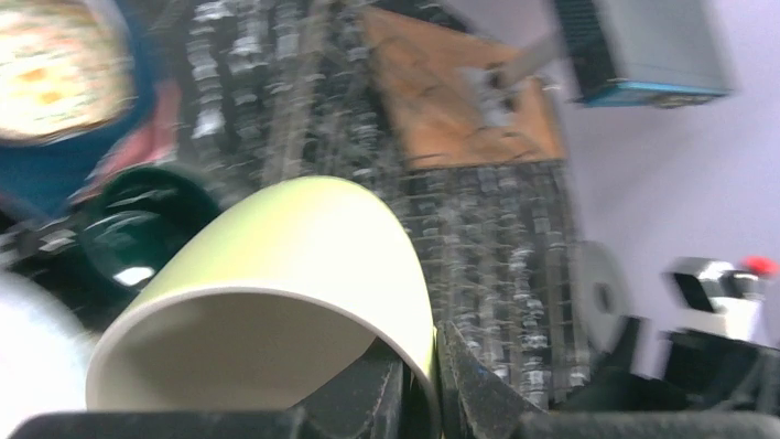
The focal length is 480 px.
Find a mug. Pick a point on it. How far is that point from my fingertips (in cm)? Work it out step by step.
Where the fingertips would meet: at (422, 326), depth ≈ 14.9 cm
Mug: at (293, 284), depth ≈ 9.5 cm
Ahead = object depth - fingertip depth = 9.5 - 14.9 = -5.4 cm
Right of the fingertips ≈ -2.5 cm
Down from the fingertips ≈ -1.5 cm
Distance = √(ahead² + right² + down²) = √((-5.4)² + (-2.5)² + (-1.5)²) = 6.1 cm
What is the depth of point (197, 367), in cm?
14.1
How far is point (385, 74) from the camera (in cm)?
62.0
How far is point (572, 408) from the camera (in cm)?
39.9
